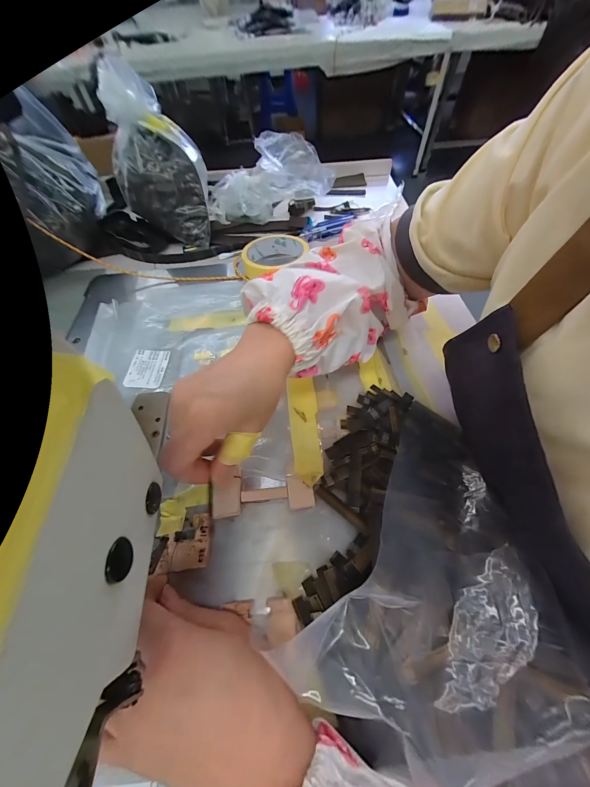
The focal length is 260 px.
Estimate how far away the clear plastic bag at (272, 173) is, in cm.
45.0
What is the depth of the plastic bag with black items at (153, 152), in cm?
38.1
